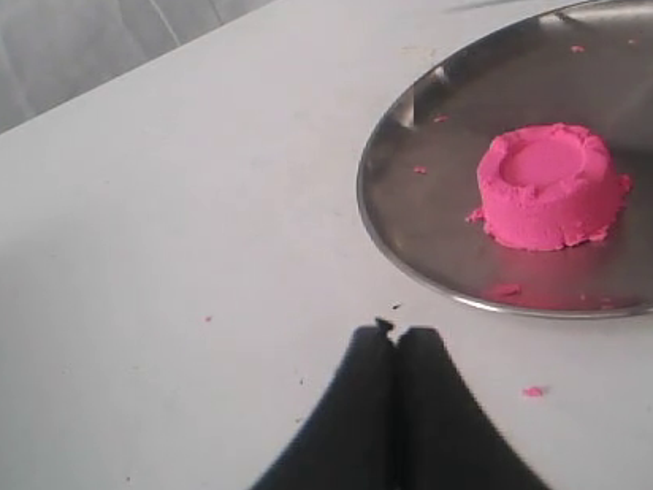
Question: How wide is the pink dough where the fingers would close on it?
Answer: 6.8 centimetres

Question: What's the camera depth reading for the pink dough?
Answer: 35.0 centimetres

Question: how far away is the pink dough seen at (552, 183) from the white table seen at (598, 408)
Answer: 10.4 centimetres

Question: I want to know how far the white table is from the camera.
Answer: 28.3 centimetres

